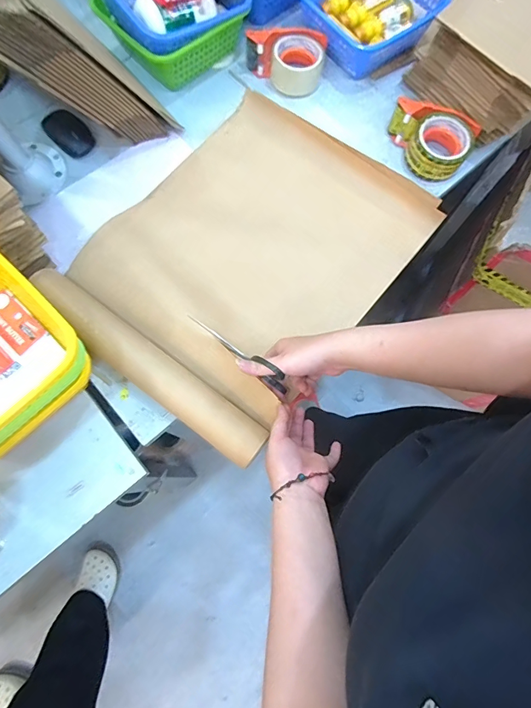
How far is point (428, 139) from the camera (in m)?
0.669
